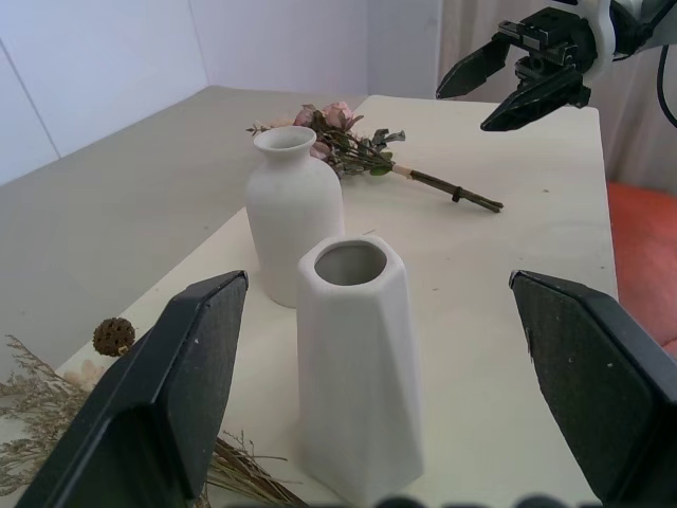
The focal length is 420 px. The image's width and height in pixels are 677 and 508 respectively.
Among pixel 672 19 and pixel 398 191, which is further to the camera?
pixel 398 191

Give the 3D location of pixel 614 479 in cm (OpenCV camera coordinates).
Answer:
(4.6, 3.7, 6.8)

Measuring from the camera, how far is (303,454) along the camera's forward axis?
0.828 ft

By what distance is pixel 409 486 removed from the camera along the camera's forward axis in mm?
233

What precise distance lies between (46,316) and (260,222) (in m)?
0.229

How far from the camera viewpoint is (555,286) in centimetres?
8.4

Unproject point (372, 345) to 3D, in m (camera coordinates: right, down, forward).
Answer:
(0.015, 0.037, 0.173)

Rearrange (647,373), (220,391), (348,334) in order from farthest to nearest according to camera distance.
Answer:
(348,334) → (220,391) → (647,373)

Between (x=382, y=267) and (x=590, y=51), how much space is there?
0.870ft

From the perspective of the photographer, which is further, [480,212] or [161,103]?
[161,103]

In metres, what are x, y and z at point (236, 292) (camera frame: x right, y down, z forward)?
(-0.023, 0.008, 0.094)

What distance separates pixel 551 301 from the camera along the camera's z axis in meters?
0.084

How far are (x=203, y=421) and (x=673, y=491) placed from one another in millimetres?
76

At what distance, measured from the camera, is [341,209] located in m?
0.335

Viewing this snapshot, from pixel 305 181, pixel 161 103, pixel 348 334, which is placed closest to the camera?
pixel 348 334

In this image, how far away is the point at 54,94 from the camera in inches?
25.15

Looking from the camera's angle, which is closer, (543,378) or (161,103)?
(543,378)

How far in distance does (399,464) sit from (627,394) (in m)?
0.178

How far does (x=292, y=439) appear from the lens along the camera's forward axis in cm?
26.1

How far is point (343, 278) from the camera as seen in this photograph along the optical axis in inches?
7.56

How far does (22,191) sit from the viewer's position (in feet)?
1.935

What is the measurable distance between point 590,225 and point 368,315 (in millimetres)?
349
